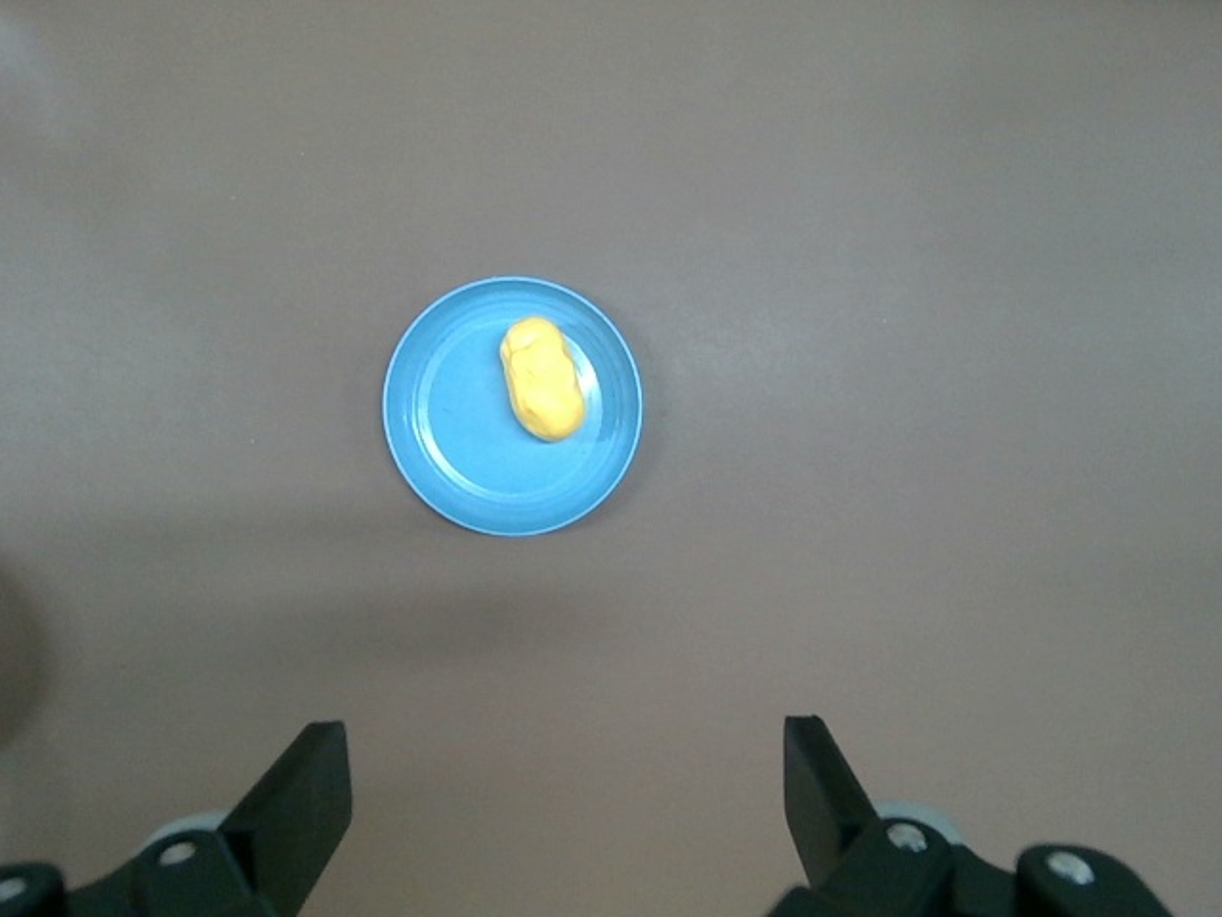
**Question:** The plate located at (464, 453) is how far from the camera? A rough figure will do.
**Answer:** Around 23 in.

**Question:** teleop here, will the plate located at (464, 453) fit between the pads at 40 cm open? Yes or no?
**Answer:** yes

